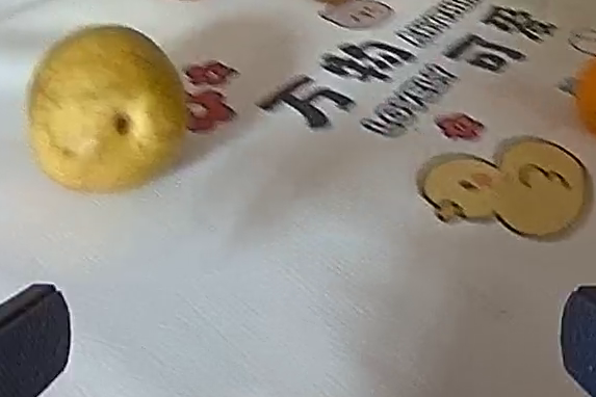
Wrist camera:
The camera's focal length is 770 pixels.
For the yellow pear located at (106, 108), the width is five centimetres.
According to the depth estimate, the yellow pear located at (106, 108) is twenty-two centimetres from the camera.
